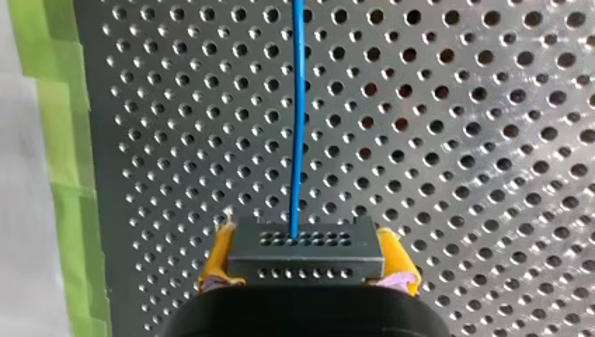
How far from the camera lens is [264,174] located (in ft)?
0.938

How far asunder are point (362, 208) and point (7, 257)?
323 mm

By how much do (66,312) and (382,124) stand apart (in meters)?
0.327

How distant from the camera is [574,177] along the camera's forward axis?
9.55 inches

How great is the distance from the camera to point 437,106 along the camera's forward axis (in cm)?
24.5

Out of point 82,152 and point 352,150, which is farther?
point 82,152

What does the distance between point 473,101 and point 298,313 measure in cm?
20.3

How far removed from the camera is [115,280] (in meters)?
0.352

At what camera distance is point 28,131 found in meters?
0.319

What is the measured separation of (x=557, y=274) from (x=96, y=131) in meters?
0.324

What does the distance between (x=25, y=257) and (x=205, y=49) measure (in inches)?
10.14

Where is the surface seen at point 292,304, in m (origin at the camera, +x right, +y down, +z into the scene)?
(-0.001, 0.023, 0.079)

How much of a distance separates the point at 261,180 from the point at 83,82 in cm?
14.0

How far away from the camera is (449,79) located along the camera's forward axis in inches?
9.40

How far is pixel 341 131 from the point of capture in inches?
10.37

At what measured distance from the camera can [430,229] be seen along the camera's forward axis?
274 mm

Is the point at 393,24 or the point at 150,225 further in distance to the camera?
the point at 150,225

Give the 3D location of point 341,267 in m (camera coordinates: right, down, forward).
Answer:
(0.011, 0.022, 0.105)

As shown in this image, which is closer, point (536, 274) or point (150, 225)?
point (536, 274)

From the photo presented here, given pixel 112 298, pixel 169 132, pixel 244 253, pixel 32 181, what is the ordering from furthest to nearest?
pixel 112 298, pixel 32 181, pixel 169 132, pixel 244 253

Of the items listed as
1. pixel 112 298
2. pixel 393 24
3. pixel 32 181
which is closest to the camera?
pixel 393 24

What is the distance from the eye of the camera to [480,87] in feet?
0.784

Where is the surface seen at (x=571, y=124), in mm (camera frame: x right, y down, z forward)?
(150, -31, 233)
